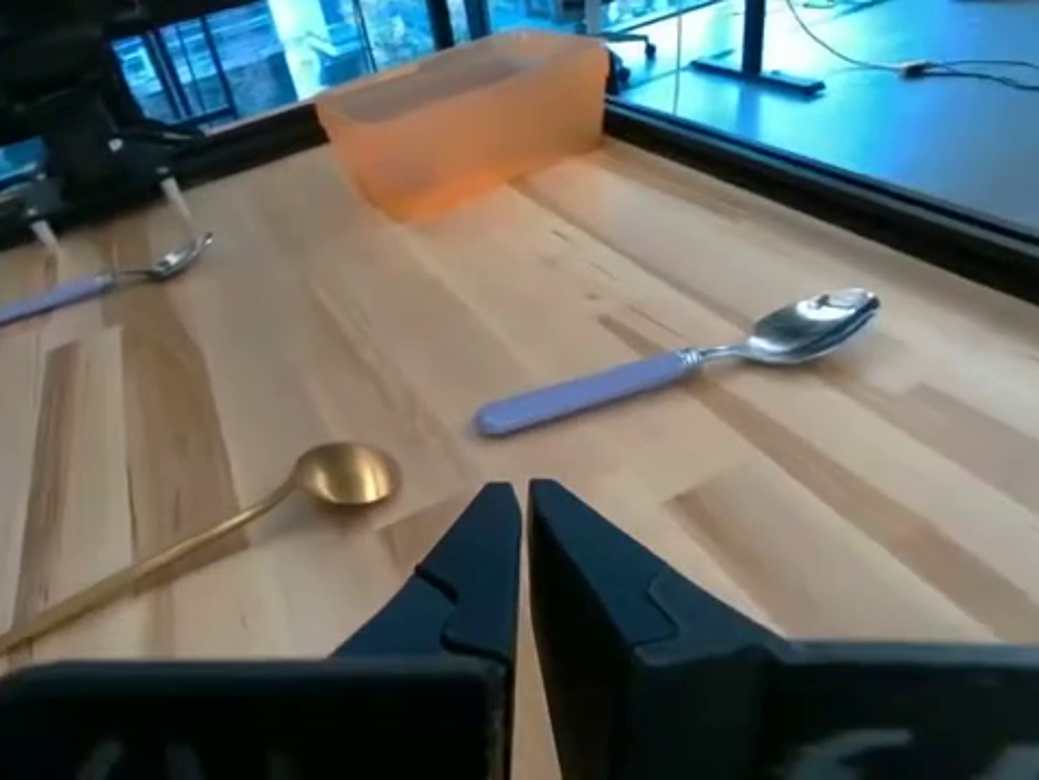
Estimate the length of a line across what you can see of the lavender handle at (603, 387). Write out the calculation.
True size: about 9.5 cm
Endpoints: (476, 425), (700, 359)
Apparent size = sqrt((700 - 476)^2 + (425 - 359)^2) = 234 px
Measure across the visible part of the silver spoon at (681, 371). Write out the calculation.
True size: about 16.2 cm
Endpoints: (488, 435), (878, 306)
Apparent size = sqrt((878 - 488)^2 + (435 - 306)^2) = 411 px
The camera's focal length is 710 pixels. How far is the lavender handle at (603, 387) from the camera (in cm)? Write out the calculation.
Depth = focal length * true size / apparent size = 710 * 9.5 / 234 = 28.8 cm
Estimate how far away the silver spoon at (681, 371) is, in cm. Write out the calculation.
Depth = focal length * true size / apparent size = 710 * 16.2 / 411 = 28.0 cm
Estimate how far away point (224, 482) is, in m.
0.296
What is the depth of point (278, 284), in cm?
43.1
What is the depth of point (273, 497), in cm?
27.4
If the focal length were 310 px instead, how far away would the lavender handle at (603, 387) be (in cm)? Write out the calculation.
Depth = focal length * true size / apparent size = 310 * 9.5 / 234 = 12.6 cm
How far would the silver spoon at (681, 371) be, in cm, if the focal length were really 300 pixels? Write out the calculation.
Depth = focal length * true size / apparent size = 300 * 16.2 / 411 = 11.8 cm
